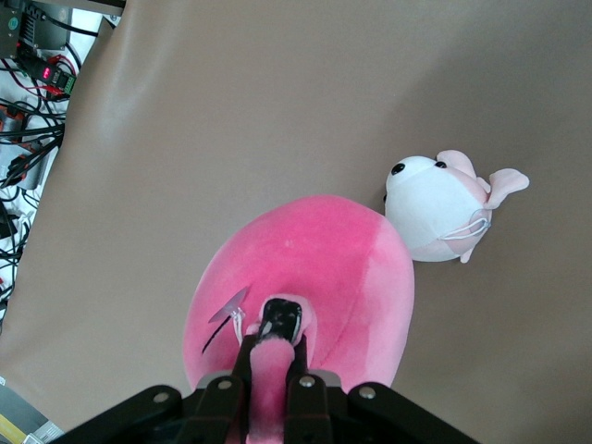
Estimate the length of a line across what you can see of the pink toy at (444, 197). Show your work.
Real span ≈ 10.5 cm
Edges: (399, 162), (486, 230)
Apparent span = √((486 − 399)² + (230 − 162)²) = 110 px
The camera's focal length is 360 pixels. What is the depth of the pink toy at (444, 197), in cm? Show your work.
Distance from the camera = focal length × real span ÷ apparent span = 360 × 10.5 ÷ 110 = 34.4 cm
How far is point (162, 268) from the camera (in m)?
0.69
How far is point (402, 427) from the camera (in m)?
0.09
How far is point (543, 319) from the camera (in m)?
0.50
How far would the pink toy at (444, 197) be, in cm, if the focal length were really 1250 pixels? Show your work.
Distance from the camera = focal length × real span ÷ apparent span = 1250 × 10.5 ÷ 110 = 119.3 cm
